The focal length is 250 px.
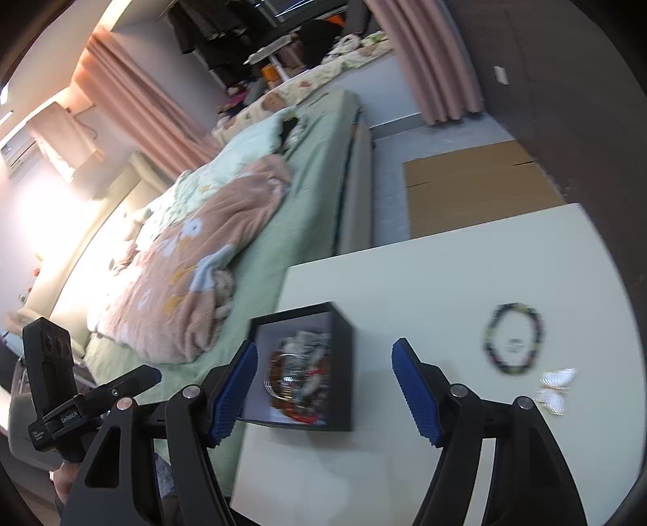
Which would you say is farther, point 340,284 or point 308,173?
point 308,173

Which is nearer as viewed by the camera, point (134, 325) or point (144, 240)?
point (134, 325)

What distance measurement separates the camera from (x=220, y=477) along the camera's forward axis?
0.747 feet

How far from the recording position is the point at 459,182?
92.4 centimetres

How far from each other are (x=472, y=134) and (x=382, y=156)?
0.58 m

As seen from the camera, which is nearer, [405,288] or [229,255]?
[405,288]

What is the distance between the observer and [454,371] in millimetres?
190

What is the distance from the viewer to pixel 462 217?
0.82m

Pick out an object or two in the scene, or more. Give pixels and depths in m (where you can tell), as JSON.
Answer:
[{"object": "black jewelry box", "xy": [343, 364], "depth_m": 0.218}, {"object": "white table", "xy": [425, 283], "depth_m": 0.258}, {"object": "beaded bracelet", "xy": [514, 341]}]

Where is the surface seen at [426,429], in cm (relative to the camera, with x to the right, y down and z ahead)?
(3.5, 5.2, 6.8)

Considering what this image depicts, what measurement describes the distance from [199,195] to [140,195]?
1.60 metres

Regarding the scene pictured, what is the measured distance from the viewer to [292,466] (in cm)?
20.3

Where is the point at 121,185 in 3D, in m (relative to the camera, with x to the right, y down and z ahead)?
(-1.895, -0.863, 1.631)

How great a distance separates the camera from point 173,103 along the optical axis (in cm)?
135.8

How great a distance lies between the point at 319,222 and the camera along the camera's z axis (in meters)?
0.54

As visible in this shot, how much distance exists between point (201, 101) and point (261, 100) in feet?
2.66

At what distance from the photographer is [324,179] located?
0.62 m

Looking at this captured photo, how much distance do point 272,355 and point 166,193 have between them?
1.67 metres
